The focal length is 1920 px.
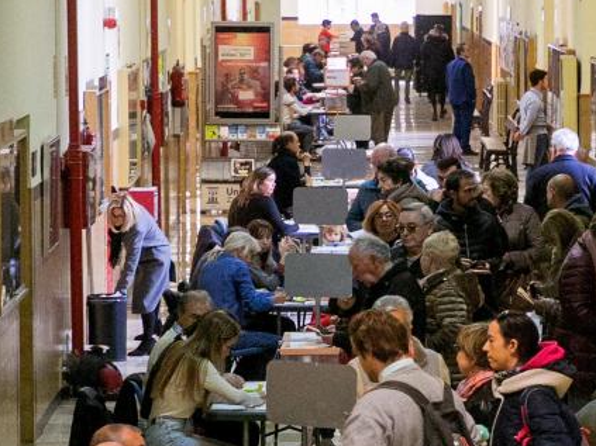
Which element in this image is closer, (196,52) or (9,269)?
(9,269)

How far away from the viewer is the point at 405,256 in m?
11.9

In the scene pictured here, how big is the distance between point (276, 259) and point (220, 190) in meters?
4.92

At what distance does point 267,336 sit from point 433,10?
43.4 m

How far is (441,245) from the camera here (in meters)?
10.5

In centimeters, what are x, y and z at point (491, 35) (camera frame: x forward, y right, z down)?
(3634, 366, -355)

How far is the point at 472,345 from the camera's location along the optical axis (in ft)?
27.0

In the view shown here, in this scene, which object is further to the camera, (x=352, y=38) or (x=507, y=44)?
(x=352, y=38)

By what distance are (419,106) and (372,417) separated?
33.2 meters

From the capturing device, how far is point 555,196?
12.5 metres

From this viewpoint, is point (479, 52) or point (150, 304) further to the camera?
point (479, 52)

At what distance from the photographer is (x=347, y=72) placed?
108 ft

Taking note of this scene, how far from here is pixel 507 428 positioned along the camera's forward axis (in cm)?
691

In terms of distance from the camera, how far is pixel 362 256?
34.0 ft

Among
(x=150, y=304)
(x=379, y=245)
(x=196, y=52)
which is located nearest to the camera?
(x=379, y=245)

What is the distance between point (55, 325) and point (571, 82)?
30.8ft

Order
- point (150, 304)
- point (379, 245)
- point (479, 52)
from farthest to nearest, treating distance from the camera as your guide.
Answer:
point (479, 52) → point (150, 304) → point (379, 245)

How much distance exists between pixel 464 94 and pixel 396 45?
1250cm

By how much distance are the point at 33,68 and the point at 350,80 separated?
2124cm

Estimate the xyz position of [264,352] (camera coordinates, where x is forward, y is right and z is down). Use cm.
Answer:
(1231, -22, 83)

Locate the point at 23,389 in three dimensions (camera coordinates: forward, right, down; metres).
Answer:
(11.91, -1.69, 1.03)

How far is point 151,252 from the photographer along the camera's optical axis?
1497 centimetres

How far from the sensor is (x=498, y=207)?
12.9m
